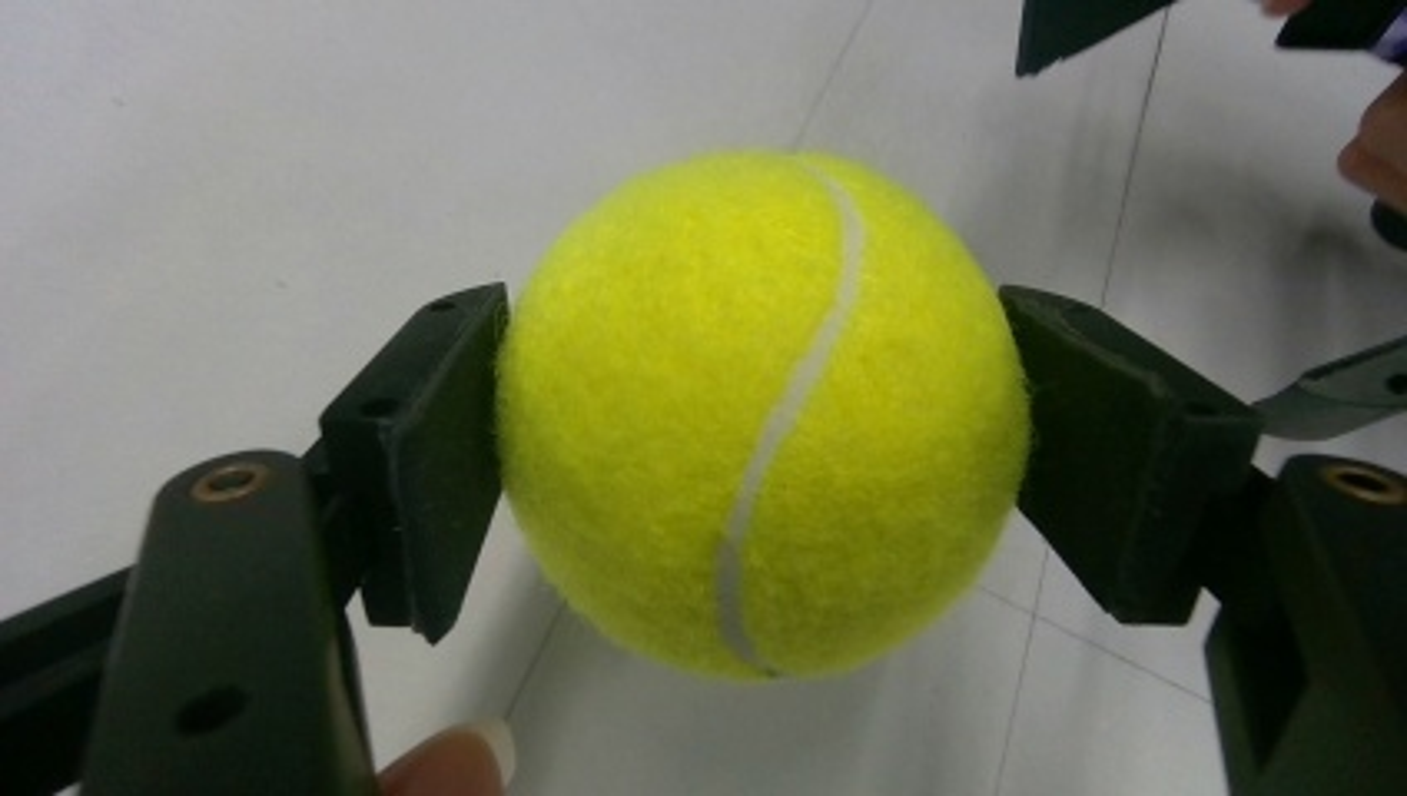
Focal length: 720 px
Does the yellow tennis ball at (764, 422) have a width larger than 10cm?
No.

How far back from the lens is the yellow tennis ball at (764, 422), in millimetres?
78mm.

